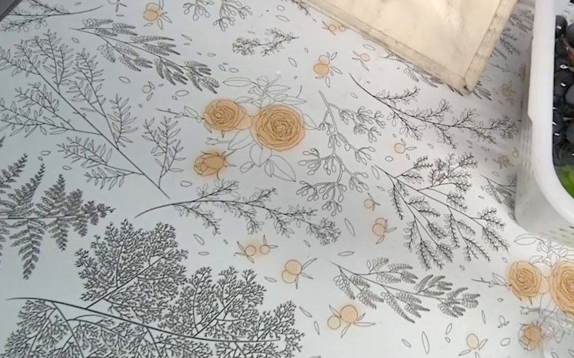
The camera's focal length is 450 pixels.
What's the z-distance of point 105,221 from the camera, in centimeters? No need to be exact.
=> ~33 cm
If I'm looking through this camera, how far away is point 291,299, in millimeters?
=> ~310 mm
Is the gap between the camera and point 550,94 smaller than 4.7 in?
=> no
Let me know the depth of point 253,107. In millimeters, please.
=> ~367 mm
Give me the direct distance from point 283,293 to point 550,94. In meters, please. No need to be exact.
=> ~0.21 m
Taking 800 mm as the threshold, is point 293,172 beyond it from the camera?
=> no
